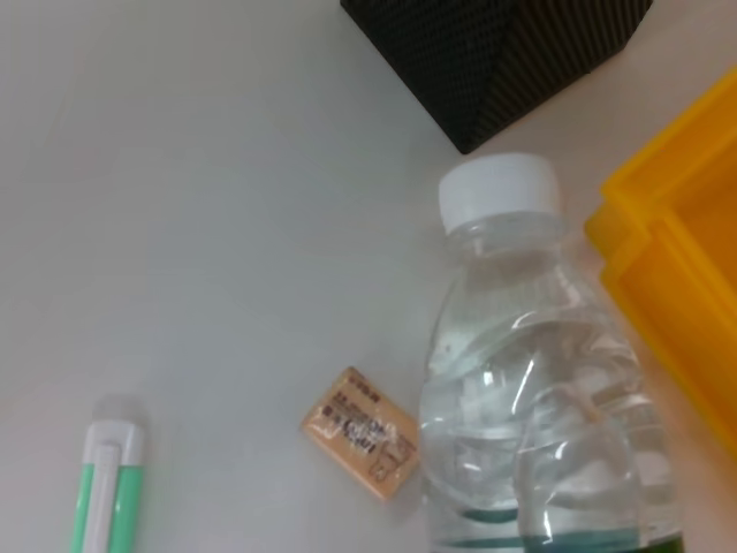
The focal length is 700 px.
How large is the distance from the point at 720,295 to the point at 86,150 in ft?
0.610

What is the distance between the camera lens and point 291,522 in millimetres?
194

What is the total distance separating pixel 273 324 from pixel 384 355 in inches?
1.36

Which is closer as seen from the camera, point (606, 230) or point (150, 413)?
point (606, 230)

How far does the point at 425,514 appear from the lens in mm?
193

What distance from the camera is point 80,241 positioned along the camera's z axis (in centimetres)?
21.4

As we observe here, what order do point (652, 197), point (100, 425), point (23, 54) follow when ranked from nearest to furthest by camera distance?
point (652, 197), point (100, 425), point (23, 54)

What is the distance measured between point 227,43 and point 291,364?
0.366 ft

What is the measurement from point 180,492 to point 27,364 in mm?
59

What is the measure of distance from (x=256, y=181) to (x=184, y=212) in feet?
0.079

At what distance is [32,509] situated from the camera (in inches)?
7.58

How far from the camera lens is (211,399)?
202 millimetres

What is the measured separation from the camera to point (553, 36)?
7.36 inches

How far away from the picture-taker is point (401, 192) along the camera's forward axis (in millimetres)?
223

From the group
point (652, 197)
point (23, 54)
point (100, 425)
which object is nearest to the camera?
point (652, 197)

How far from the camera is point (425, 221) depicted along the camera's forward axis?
220 millimetres

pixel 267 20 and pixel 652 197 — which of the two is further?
pixel 267 20

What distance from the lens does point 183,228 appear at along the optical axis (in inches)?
8.53

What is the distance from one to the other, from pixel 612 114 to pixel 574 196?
0.033m

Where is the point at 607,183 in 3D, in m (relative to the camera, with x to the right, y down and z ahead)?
(0.053, -0.022, 0.161)

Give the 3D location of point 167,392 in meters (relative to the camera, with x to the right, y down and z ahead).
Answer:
(-0.060, 0.033, 0.203)

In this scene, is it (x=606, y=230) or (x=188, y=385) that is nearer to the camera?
(x=606, y=230)

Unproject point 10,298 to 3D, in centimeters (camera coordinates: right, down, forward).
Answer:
(-10.8, 0.6, 20.9)
